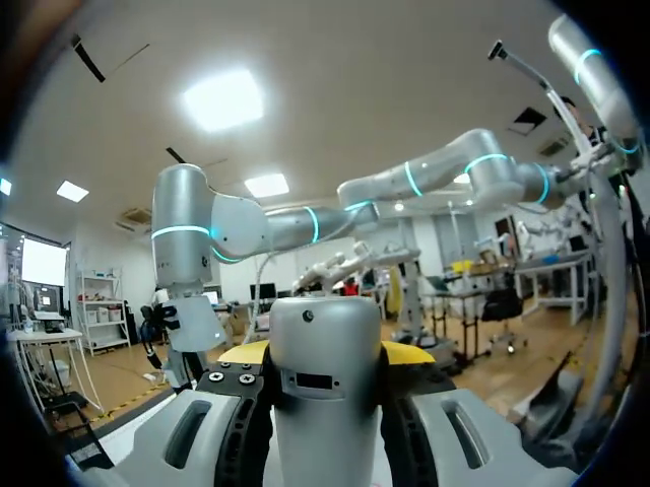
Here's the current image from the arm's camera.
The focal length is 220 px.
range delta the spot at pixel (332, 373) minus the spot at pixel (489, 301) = -6 ft.
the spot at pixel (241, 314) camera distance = 14 ft.
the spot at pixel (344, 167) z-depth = 10 ft.
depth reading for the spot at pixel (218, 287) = 15 ft.
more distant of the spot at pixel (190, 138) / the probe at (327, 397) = The spot at pixel (190, 138).
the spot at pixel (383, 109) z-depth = 6 ft.
